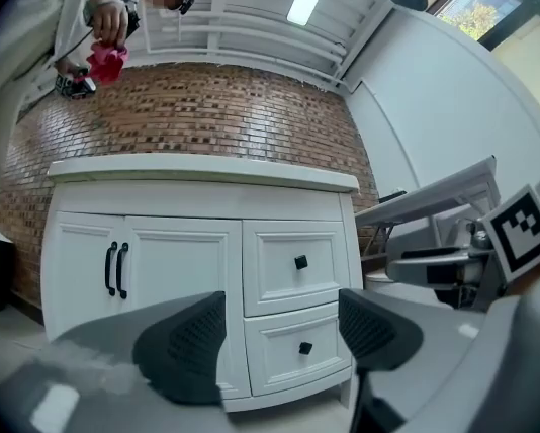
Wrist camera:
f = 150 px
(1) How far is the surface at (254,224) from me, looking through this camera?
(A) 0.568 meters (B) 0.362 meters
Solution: (B)
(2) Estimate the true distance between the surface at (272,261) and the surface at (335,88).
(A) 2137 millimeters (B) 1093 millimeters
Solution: (A)
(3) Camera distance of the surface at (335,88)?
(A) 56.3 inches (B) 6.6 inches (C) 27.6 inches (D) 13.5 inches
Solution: (A)
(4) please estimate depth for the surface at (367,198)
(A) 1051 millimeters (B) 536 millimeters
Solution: (A)
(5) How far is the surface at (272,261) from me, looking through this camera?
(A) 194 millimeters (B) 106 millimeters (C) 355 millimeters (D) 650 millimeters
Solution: (C)
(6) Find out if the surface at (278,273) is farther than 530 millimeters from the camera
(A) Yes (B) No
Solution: (B)
